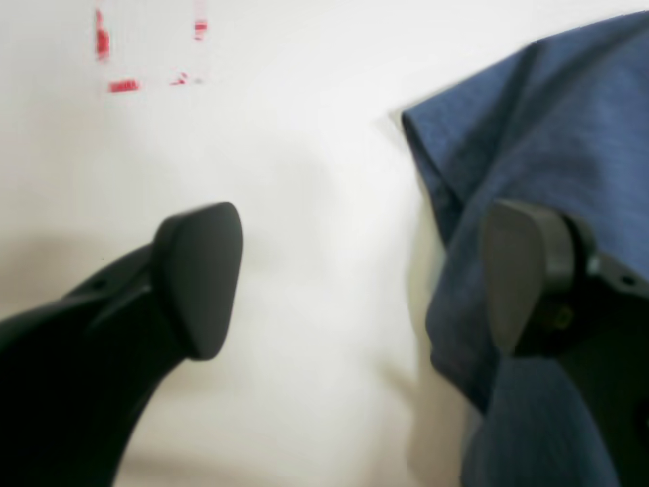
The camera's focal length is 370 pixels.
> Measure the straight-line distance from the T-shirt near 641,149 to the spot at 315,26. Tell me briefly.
Best guess: 21.4 cm.
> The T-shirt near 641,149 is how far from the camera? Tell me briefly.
That's 17.0 cm.
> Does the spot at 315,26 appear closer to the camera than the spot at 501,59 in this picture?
no
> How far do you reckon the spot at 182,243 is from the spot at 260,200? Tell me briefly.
I get 17.5 cm.
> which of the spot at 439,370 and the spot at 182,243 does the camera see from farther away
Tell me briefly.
The spot at 439,370, I'd say.
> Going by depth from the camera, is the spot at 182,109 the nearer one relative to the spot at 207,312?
no
